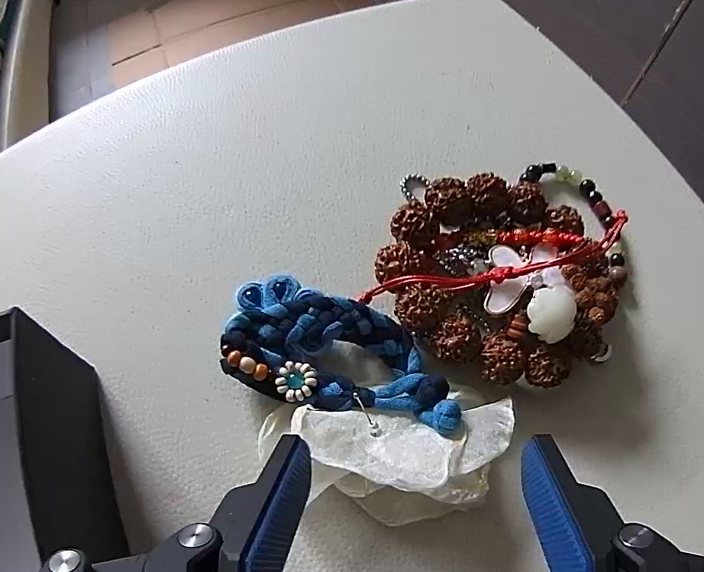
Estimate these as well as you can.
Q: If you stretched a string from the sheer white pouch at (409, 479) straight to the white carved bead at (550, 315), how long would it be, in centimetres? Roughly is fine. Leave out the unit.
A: 7
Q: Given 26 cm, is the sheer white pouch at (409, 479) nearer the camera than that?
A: Yes.
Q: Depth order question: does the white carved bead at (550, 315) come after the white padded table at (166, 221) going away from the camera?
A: No.
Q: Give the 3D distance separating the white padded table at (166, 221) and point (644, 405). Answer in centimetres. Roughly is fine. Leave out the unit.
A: 22
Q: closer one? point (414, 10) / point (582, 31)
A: point (414, 10)
